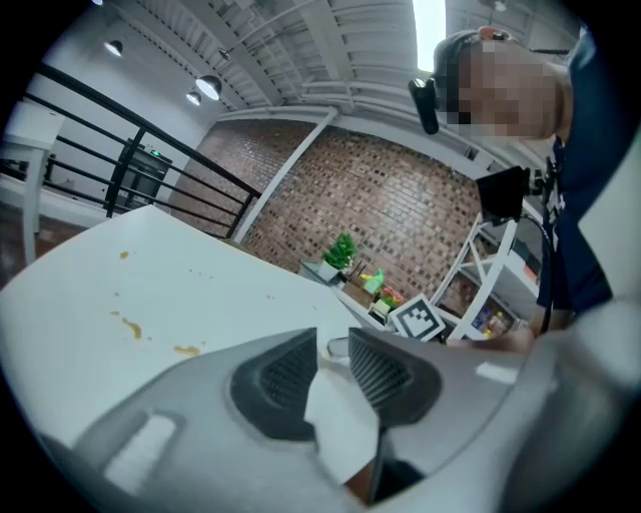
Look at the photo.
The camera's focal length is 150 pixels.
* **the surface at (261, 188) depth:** 79 in.
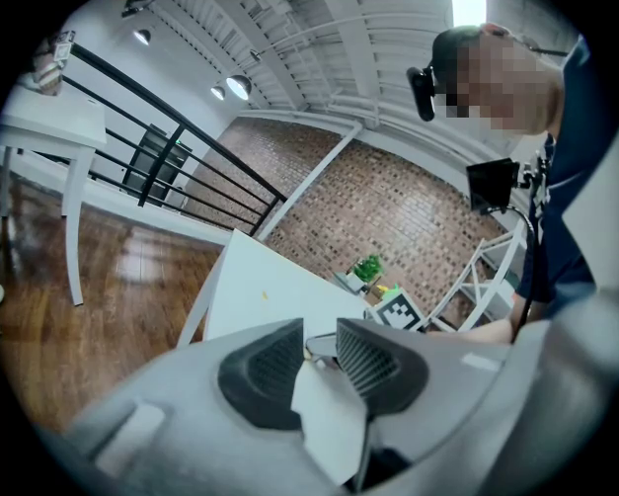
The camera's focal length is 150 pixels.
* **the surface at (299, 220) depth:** 78 in.
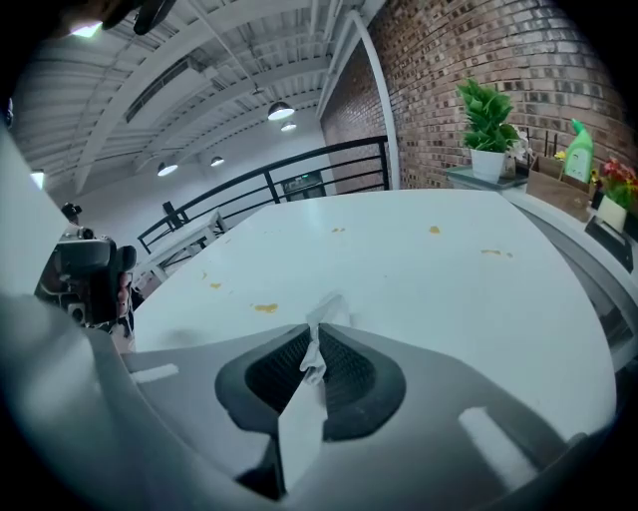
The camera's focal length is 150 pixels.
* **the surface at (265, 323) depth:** 6 in.
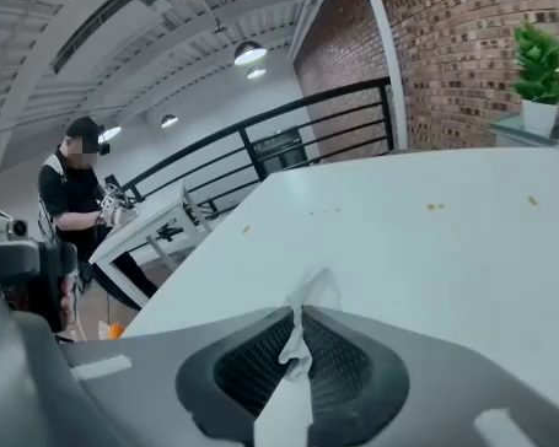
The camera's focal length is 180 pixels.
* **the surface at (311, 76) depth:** 146 in.
